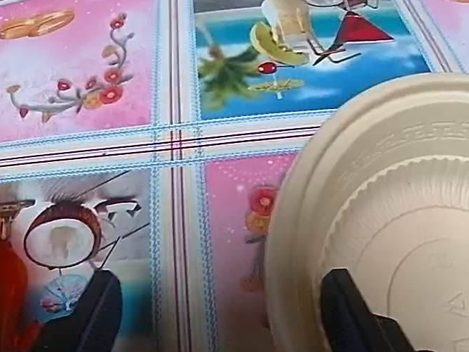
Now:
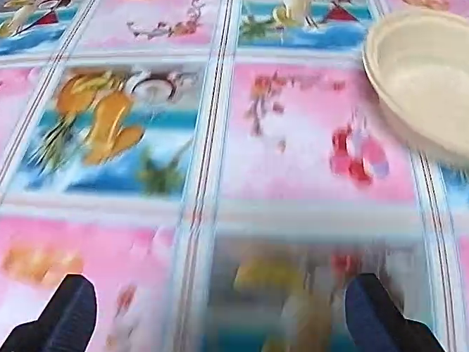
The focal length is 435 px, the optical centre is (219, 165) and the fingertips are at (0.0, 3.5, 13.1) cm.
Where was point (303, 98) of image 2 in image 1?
out of view
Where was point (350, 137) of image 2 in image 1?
out of view
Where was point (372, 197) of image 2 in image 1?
out of view
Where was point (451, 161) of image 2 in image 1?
out of view
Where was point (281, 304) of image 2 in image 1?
[259, 4]
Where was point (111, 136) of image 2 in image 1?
out of view
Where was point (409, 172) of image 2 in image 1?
out of view
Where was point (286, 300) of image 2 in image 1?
[263, 1]
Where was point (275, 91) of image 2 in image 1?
out of view
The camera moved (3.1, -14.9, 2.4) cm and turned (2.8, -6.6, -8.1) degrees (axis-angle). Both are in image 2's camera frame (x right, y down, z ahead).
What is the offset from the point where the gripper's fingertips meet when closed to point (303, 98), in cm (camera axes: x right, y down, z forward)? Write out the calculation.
In image 1: out of view, so can't triangulate
Estimated depth ~ 30.4 cm
Right of the camera = (x - centre x) * depth / focal length = (303 - 219) * 30.4 / 435 = 5.9 cm
Down from the camera = (y - centre y) * depth / focal length = (98 - 165) * 30.4 / 435 = -4.7 cm
Offset = (right, down, depth) - fingertips = (5.9, -4.7, 30.4) - (0.0, 3.5, 13.1) = (5.9, -8.2, 17.3) cm
Would the fingertips close on that exact spot? no
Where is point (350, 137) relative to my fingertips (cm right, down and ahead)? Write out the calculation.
In image 1: out of view, so can't triangulate
Estimated depth ~ 28.0 cm
Right of the camera ~ 8.7 cm
Down from the camera ~ -1.9 cm
Offset = (right, down, depth) - fingertips = (8.7, -1.9, 28.0) - (0.0, 3.5, 13.1) = (8.7, -5.4, 14.9) cm
Would the fingertips close on that exact spot? no
